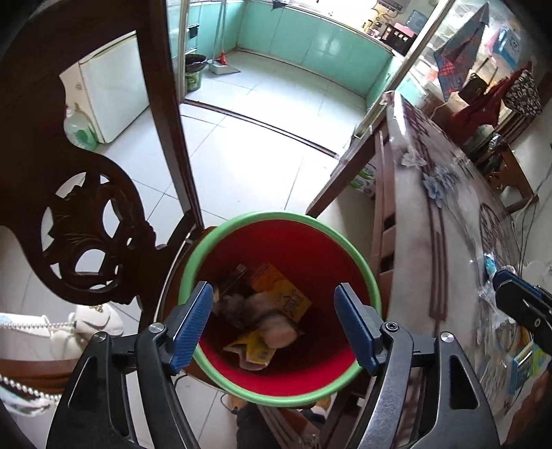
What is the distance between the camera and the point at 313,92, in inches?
68.3 in
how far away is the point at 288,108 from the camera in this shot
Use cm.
148.9 cm
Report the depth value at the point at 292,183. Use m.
1.165 m
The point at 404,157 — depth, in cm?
31.4 cm
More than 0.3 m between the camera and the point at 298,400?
no
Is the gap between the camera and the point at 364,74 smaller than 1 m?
no
